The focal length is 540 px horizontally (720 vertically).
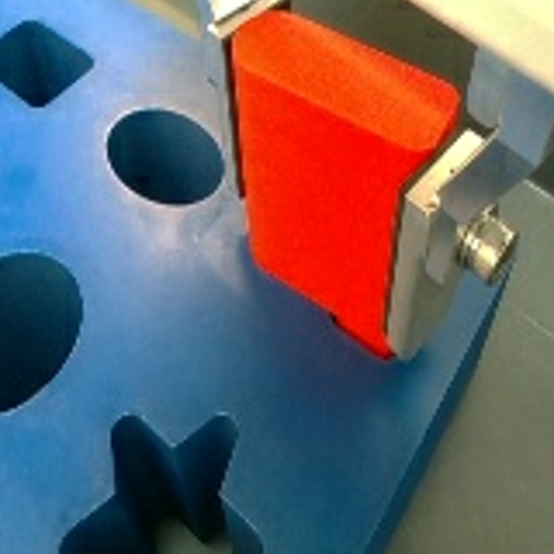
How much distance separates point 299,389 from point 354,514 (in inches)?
1.16

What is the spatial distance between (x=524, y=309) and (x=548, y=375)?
0.024 m

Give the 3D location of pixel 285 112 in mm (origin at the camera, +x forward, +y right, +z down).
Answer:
(126, 2, -28)

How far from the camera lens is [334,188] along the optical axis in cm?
12.7

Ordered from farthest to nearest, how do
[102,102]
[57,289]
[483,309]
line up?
[102,102] > [57,289] > [483,309]

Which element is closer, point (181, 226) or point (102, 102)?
point (181, 226)

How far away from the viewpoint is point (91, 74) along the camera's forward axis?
0.741ft

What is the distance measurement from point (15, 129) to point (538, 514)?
0.216 m

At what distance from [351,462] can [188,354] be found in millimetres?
50

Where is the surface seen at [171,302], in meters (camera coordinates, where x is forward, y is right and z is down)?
(0.161, -0.031, 0.006)

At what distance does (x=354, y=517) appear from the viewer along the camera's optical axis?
5.06 inches

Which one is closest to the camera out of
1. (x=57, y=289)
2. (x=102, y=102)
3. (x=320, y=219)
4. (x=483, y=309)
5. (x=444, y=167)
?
(x=444, y=167)

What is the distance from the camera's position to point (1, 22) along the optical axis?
246 millimetres

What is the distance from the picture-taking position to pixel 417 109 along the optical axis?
0.382 ft

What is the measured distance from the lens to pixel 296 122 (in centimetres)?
12.5

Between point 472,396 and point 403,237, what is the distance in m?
0.106

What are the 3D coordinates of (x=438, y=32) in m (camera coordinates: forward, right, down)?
(0.257, 0.076, -0.086)

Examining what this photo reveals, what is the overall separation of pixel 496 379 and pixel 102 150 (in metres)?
0.160

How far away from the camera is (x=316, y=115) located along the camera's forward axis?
121 mm

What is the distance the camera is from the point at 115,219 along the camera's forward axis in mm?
180

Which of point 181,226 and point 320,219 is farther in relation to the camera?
point 181,226

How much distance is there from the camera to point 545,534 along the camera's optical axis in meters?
0.173
